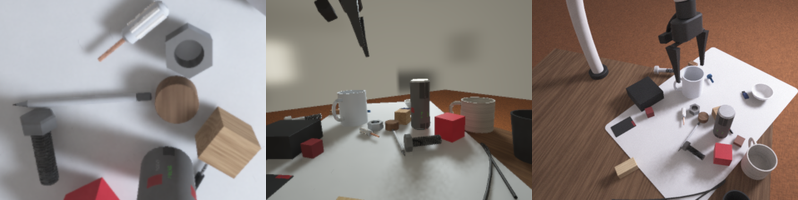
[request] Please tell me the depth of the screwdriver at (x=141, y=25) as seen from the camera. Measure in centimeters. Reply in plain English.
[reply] I'd say 28.0 centimetres.
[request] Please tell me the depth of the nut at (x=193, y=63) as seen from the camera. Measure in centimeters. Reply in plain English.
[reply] I'd say 29.3 centimetres.
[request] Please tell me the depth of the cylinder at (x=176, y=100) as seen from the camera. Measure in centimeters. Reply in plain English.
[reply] I'd say 30.0 centimetres.
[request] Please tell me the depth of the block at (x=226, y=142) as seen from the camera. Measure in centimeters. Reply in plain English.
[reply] I'd say 29.4 centimetres.
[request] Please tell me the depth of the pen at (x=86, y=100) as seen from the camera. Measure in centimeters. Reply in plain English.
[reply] I'd say 32.5 centimetres.
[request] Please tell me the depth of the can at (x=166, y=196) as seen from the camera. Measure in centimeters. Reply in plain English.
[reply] I'd say 27.7 centimetres.
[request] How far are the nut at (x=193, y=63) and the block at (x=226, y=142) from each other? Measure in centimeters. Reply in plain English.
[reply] Approximately 7.3 centimetres.
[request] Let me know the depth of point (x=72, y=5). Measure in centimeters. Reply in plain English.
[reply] I'd estimate 29.4 centimetres.
